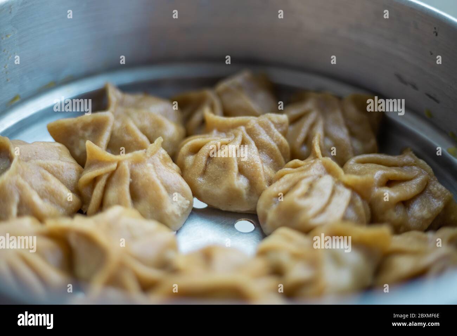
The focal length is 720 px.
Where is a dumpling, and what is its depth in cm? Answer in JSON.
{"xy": [121, 126], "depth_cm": 34.3}
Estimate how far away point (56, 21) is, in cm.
35.3
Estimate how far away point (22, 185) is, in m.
0.305
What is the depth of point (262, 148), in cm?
33.8
